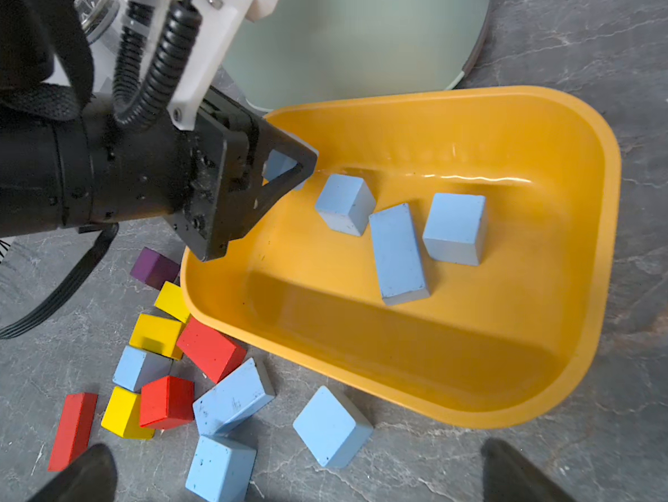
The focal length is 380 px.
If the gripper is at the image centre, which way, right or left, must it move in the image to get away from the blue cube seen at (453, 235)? left
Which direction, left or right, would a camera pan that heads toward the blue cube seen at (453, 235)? right
